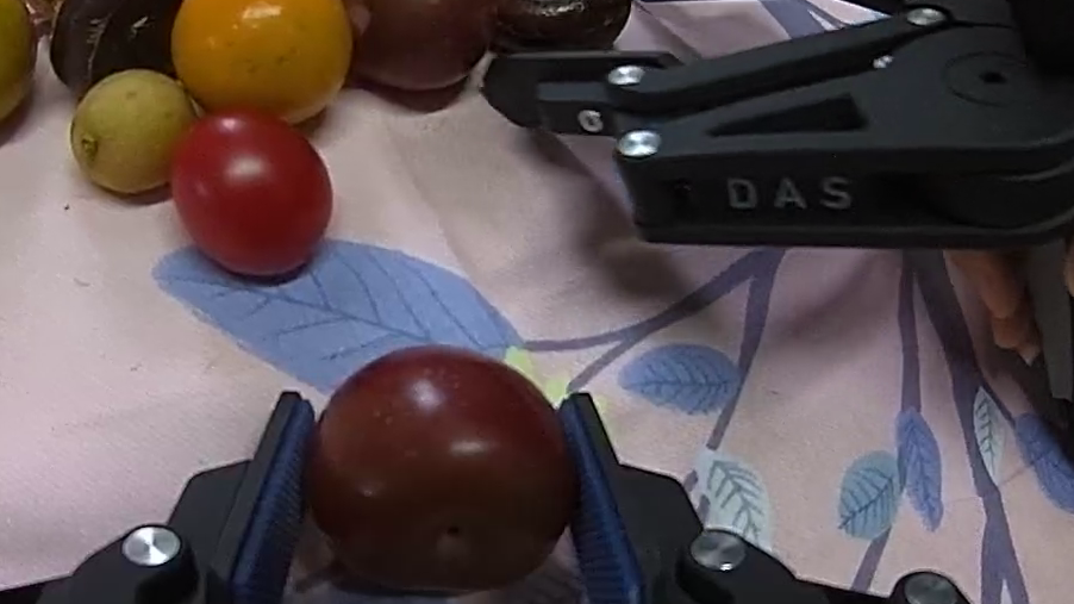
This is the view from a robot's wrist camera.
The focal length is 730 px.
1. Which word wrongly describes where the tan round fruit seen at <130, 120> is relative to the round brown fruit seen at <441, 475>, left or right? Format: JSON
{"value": "right"}
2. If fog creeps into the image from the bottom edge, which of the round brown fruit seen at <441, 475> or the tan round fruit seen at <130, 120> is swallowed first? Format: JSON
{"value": "the round brown fruit"}
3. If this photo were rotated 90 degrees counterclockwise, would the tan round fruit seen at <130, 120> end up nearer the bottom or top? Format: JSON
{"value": "bottom"}
